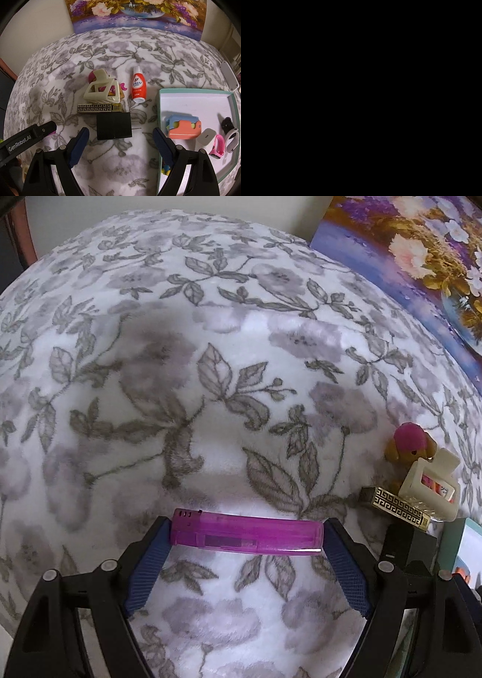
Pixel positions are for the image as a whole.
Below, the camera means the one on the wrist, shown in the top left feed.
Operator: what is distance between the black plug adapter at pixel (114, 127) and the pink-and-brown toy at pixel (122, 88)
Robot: 72 millimeters
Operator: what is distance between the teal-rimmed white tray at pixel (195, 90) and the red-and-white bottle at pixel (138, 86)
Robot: 118 millimeters
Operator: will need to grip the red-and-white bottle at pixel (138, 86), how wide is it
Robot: 26 millimeters
